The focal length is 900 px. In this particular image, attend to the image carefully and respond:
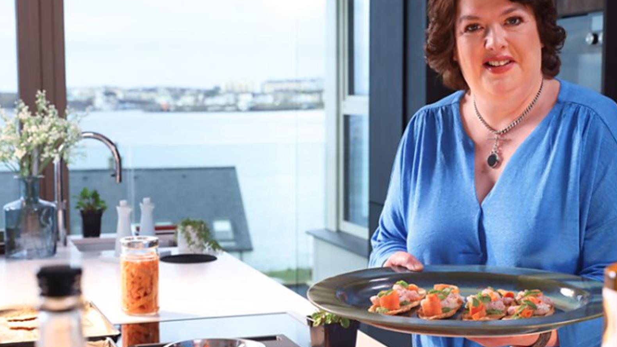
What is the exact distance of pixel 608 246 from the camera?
181cm

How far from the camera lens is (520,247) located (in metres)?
1.91

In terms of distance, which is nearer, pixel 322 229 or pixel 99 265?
pixel 99 265

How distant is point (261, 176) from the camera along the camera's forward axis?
5.60 metres

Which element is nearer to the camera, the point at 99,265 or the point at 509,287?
the point at 509,287

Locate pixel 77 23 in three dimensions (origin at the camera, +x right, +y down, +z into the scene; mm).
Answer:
(-1187, -773, 4639)

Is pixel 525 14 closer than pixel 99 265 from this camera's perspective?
Yes

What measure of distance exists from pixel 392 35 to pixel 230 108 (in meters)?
1.45

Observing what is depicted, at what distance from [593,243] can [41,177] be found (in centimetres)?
206

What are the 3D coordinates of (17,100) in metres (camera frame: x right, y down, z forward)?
(-1.36, -0.34, 4.21)

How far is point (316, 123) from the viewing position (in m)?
5.79

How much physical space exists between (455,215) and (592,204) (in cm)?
31

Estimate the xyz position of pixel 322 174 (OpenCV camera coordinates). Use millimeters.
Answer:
(92, 6, 5871)

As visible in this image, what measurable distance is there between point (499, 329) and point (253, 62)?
13.5ft

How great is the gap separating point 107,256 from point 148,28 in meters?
2.18

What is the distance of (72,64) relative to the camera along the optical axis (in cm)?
461

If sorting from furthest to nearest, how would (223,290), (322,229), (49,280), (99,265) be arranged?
(322,229), (99,265), (223,290), (49,280)

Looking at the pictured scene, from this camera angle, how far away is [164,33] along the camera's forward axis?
5107 mm

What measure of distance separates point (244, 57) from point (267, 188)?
2.77 ft

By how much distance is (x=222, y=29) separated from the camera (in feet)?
17.1

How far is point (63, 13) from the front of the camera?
4248mm

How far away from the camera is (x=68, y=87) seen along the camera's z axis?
186 inches

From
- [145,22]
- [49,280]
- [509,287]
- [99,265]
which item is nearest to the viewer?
[49,280]
